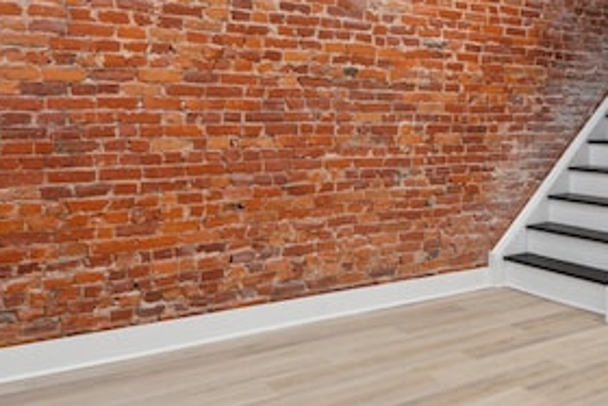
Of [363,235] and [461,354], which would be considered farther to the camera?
[363,235]

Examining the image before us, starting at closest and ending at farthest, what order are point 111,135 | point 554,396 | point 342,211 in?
point 554,396 < point 111,135 < point 342,211

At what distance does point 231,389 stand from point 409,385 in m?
0.80

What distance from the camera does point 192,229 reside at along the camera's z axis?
12.7ft

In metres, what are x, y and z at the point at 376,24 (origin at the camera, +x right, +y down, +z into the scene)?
(0.46, -1.12, 4.29)

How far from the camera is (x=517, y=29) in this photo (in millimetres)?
4822

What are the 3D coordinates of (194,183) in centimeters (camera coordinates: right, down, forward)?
(-56, -12, 385)

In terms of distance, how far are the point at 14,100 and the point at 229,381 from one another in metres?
1.63

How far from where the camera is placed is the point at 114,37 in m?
3.59

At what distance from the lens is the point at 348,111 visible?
14.0 ft

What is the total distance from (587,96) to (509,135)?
915 millimetres

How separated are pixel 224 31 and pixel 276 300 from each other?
1.55 meters

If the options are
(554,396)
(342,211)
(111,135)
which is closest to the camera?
(554,396)

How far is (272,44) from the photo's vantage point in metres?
3.98

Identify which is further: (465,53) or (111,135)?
(465,53)

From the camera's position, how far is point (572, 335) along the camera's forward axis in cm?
384

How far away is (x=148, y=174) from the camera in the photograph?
3.73m

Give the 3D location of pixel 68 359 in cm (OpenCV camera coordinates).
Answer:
(-109, 72, 369)

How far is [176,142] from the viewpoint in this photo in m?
3.78

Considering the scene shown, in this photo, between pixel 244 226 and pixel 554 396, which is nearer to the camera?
pixel 554 396

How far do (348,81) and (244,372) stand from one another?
5.80 ft

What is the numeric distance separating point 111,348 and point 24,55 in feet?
4.85

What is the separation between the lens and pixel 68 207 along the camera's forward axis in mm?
3594
